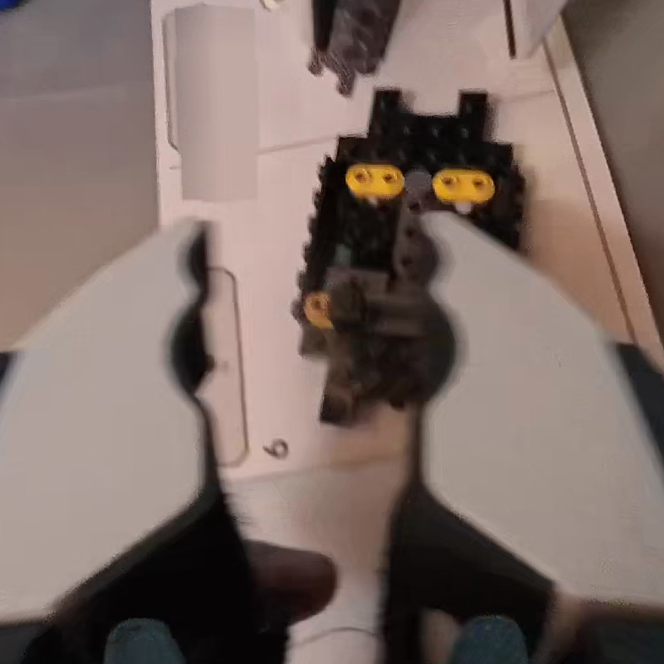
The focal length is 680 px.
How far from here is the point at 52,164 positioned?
0.701 feet

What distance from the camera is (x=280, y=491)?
17.5 centimetres

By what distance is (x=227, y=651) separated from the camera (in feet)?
0.55

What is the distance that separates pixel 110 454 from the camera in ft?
0.26

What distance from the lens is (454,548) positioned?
73 millimetres

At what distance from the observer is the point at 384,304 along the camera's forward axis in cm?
17.3

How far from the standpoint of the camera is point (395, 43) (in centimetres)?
20.4

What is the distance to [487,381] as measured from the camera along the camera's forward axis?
3.47 inches

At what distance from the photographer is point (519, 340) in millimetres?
94
